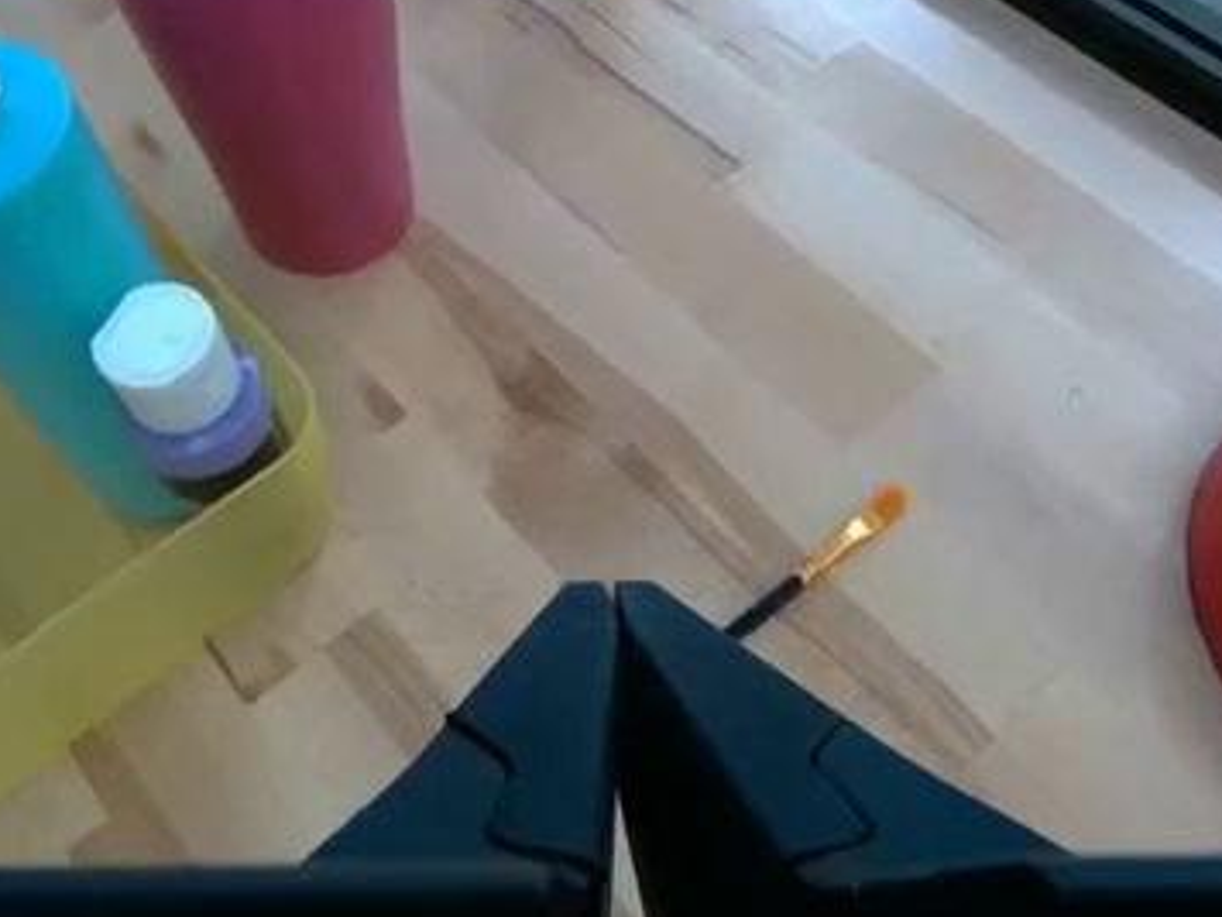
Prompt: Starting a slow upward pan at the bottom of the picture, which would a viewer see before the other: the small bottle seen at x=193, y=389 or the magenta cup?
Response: The small bottle.

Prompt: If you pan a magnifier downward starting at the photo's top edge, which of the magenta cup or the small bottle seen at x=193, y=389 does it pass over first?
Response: The magenta cup.

